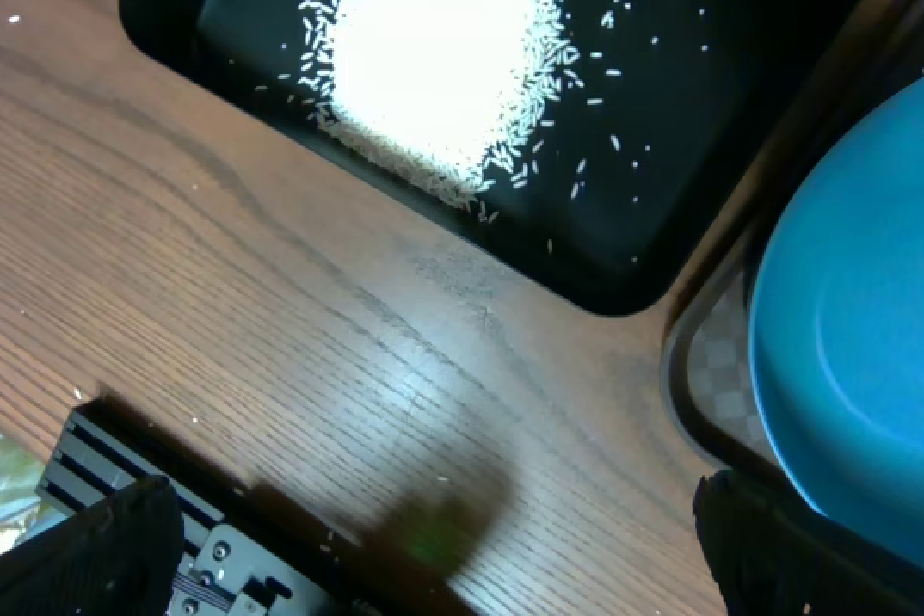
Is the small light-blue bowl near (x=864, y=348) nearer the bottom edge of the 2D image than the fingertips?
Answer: no
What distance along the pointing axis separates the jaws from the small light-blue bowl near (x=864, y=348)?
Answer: roughly 137 mm
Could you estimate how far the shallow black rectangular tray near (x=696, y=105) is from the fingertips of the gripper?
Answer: roughly 223 mm
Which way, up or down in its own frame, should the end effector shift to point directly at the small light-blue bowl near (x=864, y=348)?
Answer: down
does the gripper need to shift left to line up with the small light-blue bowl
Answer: no
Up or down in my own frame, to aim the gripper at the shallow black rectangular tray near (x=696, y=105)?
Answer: up
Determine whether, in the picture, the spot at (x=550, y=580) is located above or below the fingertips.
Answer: below
